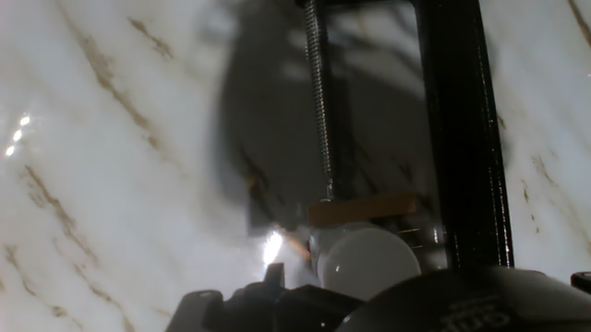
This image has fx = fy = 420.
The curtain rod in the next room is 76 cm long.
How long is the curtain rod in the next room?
76 cm
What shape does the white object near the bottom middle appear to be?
Rounded, like a dome or ball
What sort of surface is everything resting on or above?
It is a smooth, glossy, pale surface that reflects some bright lights.
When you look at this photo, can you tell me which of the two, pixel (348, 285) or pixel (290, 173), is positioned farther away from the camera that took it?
Pixel (290, 173).
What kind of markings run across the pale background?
It has brownish, diagonal veins like those in marble.
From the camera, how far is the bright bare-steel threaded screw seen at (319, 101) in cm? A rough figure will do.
30 cm.
